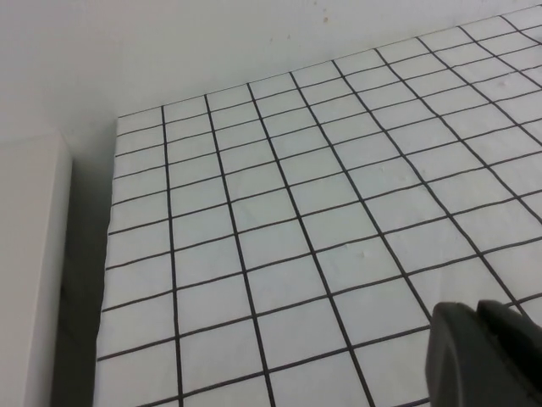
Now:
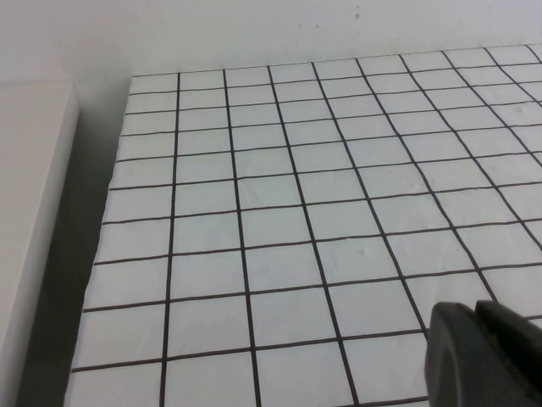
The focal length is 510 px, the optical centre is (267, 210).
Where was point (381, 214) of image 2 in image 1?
[376, 213]
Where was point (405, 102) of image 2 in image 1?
[386, 95]
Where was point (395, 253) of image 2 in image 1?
[395, 251]
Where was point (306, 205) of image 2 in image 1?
[302, 217]
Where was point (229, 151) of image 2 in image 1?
[219, 175]
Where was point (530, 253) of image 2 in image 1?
[530, 229]
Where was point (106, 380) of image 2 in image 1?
out of view
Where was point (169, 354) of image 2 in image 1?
[185, 391]
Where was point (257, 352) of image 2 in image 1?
[271, 374]
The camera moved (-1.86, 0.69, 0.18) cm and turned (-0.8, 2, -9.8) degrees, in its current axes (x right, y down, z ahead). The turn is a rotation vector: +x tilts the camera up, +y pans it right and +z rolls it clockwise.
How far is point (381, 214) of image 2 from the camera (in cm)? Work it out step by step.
Match in image 1: (376, 213)
Lens distortion: small
Corrected for the turn = (376, 213) rotated by (0.8, -2, 9.8) degrees = (356, 223)
Shift in x = 356 - 381 = -25 px
Pixels from centre = 356 - 267 = 89 px
Depth = (focal length * move right - pixels from centre * move ahead) / shift = (510 * (-1.86) - 89 * 0.18) / (-25) = (-948.6 - 16.02) / (-25) = -964.62 / (-25) = 38.6 cm
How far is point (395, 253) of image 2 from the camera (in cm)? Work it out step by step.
Match in image 1: (395, 251)
Lens distortion: small
Corrected for the turn = (395, 251) rotated by (0.8, -2, 9.8) degrees = (368, 263)
Shift in x = 368 - 395 = -27 px
Pixels from centre = 368 - 267 = 101 px
Depth = (focal length * move right - pixels from centre * move ahead) / shift = (510 * (-1.86) - 101 * 0.18) / (-27) = (-948.6 - 18.18) / (-27) = -966.78 / (-27) = 35.8 cm
